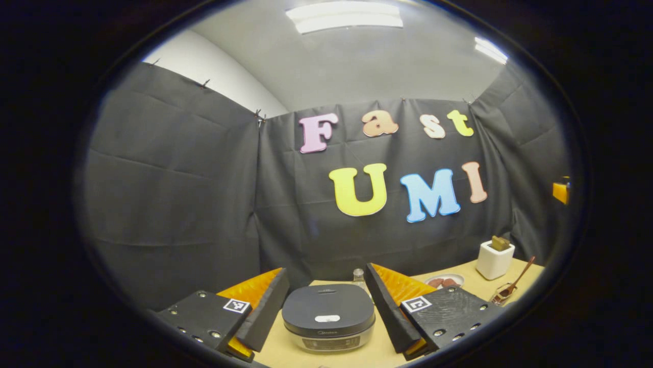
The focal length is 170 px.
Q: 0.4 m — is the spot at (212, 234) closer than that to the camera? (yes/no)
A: No.
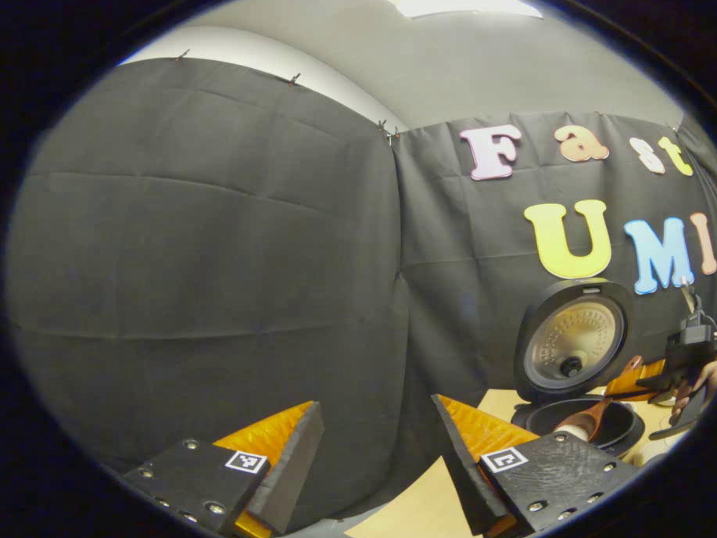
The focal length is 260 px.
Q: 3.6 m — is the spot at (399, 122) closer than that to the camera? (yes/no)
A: Yes.
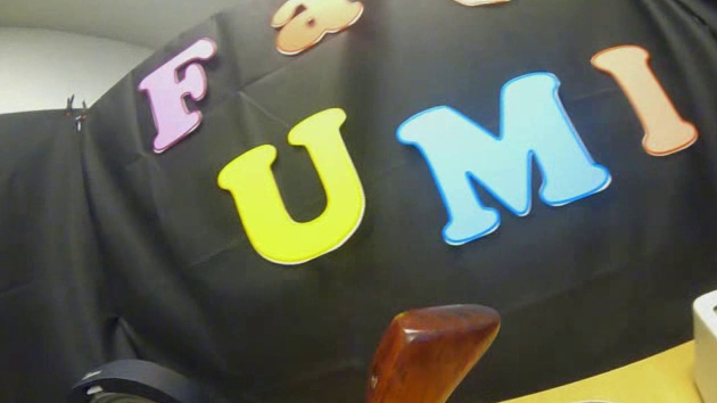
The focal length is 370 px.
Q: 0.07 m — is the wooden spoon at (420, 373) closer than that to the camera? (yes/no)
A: No.
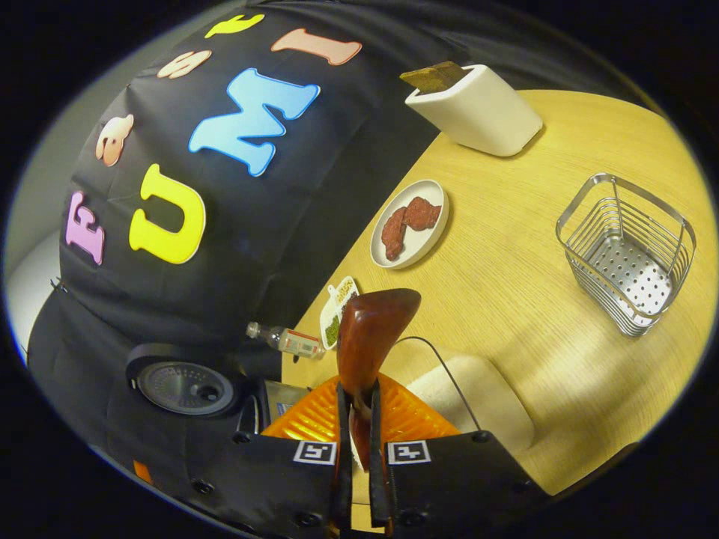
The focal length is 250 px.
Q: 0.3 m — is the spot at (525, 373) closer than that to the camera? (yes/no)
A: Yes.
